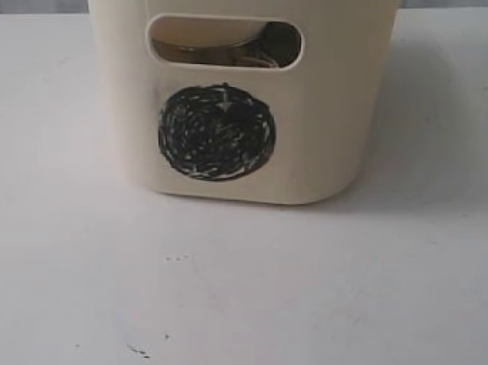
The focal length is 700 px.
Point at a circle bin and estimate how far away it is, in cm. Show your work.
Location: (271, 136)
Endpoints: (100, 68), (383, 68)
Span in the image = 383 − 100 = 283 px
Physical span ≈ 15.2 cm
Depth = focal length × physical span ÷ span in the image = 700 × 15.2 ÷ 283 = 37.6 cm
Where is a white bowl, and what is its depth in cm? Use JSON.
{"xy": [196, 33], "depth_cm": 37.7}
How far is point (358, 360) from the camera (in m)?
0.325
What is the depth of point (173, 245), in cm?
39.8
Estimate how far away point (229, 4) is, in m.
0.339
